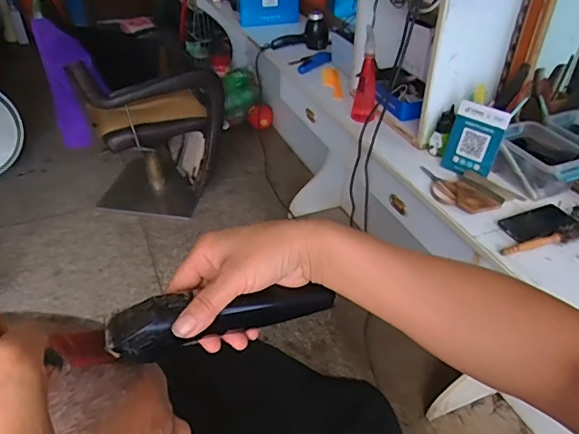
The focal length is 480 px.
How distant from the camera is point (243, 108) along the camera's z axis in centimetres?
276.0

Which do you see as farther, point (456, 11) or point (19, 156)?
point (19, 156)

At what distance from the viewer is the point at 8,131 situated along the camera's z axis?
2.446m

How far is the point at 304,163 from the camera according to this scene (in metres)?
2.549

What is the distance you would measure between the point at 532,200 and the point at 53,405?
41.94 inches

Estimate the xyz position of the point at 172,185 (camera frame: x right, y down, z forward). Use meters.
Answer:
(-0.554, -0.150, 2.304)

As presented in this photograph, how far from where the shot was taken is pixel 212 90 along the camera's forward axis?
1856mm

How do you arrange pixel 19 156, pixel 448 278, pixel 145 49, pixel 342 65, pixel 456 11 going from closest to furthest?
1. pixel 448 278
2. pixel 456 11
3. pixel 342 65
4. pixel 145 49
5. pixel 19 156

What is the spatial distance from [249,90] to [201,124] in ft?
2.397

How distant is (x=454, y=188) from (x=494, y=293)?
0.811 metres

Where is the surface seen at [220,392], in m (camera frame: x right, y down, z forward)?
(-0.098, 0.250, 0.689)

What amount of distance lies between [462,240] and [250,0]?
57.07 inches

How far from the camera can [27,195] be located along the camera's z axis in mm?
2469

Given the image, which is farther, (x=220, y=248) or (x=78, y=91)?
(x=78, y=91)

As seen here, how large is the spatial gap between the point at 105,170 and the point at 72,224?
46.6 cm

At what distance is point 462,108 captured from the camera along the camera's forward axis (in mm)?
1136

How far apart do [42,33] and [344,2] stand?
4.003ft

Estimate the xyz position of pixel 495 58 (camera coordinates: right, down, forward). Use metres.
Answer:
(0.505, -0.389, 1.191)

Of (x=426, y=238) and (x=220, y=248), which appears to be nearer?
(x=220, y=248)

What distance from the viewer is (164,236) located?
209.7cm

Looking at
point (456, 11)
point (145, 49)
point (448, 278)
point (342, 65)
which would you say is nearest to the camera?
point (448, 278)

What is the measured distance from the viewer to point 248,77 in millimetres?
2635

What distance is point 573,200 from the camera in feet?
3.569
